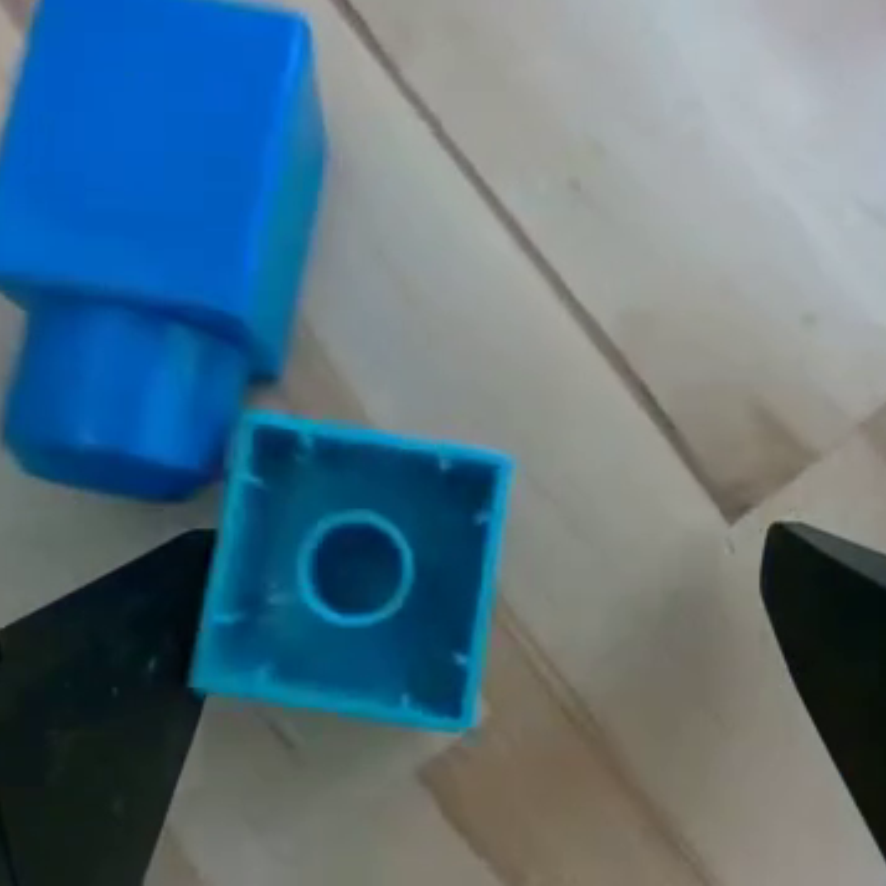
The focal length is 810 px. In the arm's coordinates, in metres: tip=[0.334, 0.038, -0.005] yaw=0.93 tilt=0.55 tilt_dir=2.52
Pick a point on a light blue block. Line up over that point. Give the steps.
Light blue block: pixel (356, 577)
Spot straight below the gripper: (513, 573)
Gap right in the picture: about -0.020 m
Gap up in the picture: about -0.001 m
Picture right, in the arm's axes = (cos(yaw), sin(yaw)) = (cos(0.93), sin(0.93)) = (0.598, 0.802)
Picture up, in the arm's axes = (-sin(yaw), cos(yaw)) = (-0.802, 0.598)
Move = gap right * picture right + gap up * picture up = -0.020 * (0.598, 0.802) + (-0.001) * (-0.802, 0.598) = (-0.011, -0.017) m
Target = tip + move = (0.334, 0.038) + (-0.011, -0.017) = (0.323, 0.021) m
Length of the move = sqrt((-0.011)^2 + (-0.017)^2) = 0.02025 m
Lined up already (within 0.02 m)? 0.02025 >= 0.02, so no
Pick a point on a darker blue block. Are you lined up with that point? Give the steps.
Darker blue block: pixel (157, 217)
Spot straight below the gripper: (513, 573)
Gap right in the picture: about -0.041 m
Gap up in the picture: about 0.038 m
Picture right, in the arm's axes = (cos(yaw), sin(yaw)) = (cos(0.93), sin(0.93)) = (0.598, 0.802)
Picture up, in the arm's axes = (-sin(yaw), cos(yaw)) = (-0.802, 0.598)
Move = gap right * picture right + gap up * picture up = -0.041 * (0.598, 0.802) + 0.038 * (-0.802, 0.598) = (-0.055, -0.010) m
Target = tip + move = (0.334, 0.038) + (-0.055, -0.010) = (0.279, 0.028) m
Length of the move = sqrt((-0.055)^2 + (-0.010)^2) = 0.056 m
Lined up (within 0.02 m)? 0.056 >= 0.02, so no
